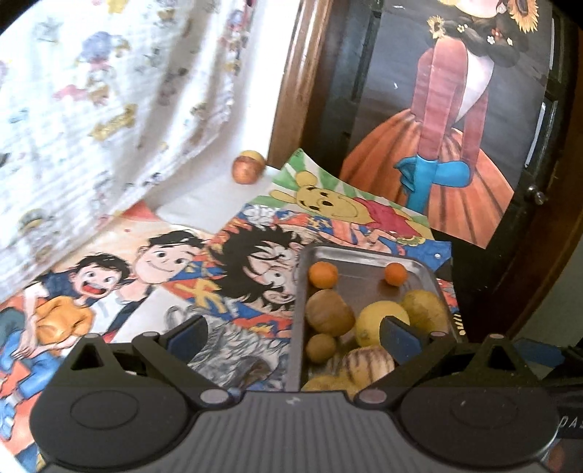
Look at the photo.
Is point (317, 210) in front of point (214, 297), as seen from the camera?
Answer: No.
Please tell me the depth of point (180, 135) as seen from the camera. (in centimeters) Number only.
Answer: 36.2
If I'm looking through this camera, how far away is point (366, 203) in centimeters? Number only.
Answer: 60.9
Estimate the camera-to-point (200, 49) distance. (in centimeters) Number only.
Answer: 31.4
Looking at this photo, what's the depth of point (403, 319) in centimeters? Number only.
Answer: 24.6
